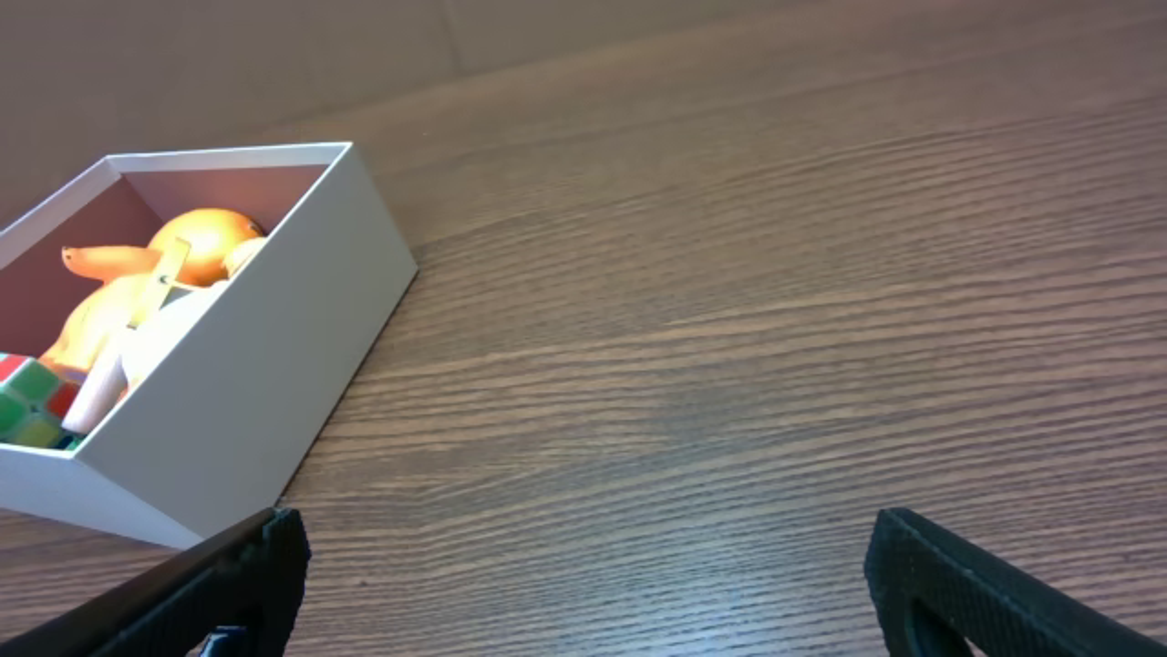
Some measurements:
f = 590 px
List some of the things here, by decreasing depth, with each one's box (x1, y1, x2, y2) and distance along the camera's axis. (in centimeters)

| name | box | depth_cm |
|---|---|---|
| orange toy | [40, 210, 263, 378] | 34.8 |
| white box | [0, 142, 418, 548] | 24.1 |

